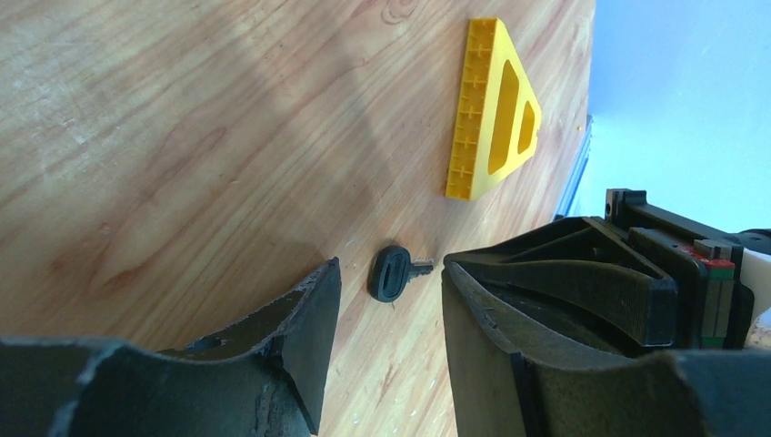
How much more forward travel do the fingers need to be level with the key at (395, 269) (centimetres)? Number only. 1.7
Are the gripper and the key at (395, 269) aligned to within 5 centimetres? yes
